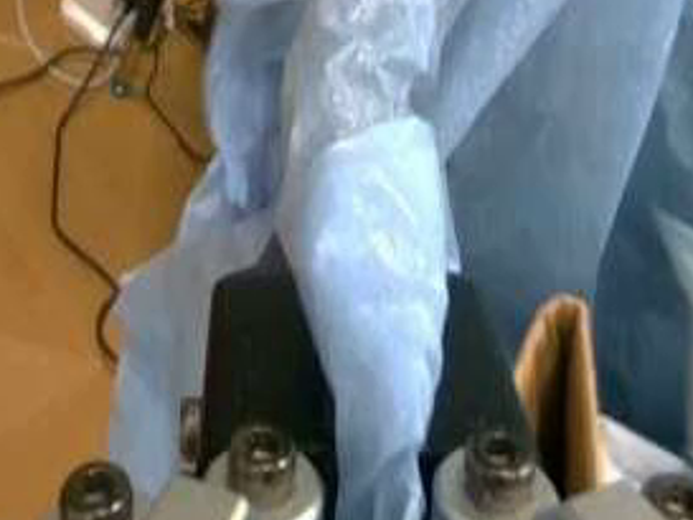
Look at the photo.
- Which object, the point at 29,3 or the point at 34,402, has more distance to the camera? Use a full sentence.
- From the camera's viewpoint, the farther of the point at 29,3 and the point at 34,402 is the point at 29,3.
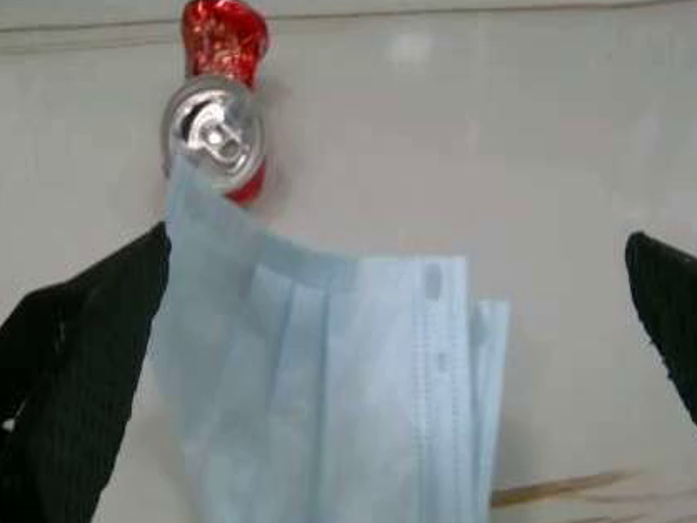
- Which object, the point at 127,470 or the point at 682,147, has more distance to the camera? Use a full sentence.
- From the camera's viewpoint, the farther of the point at 127,470 and the point at 682,147 is the point at 682,147.
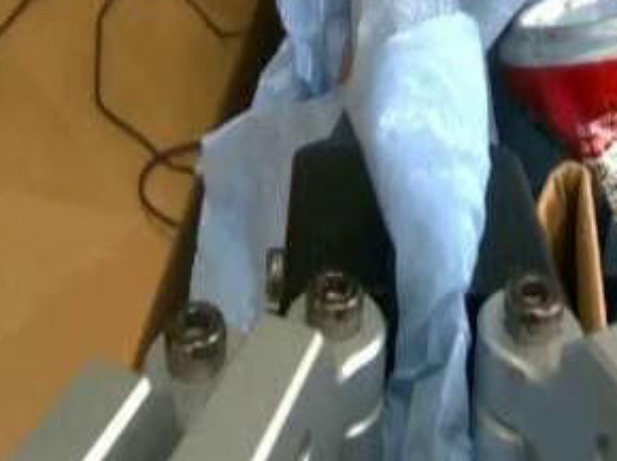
- Which object, the point at 149,96 or the point at 43,385, has more distance to the camera? Use a full sentence.
- From the camera's viewpoint, the farther of the point at 149,96 and the point at 43,385 is the point at 149,96.
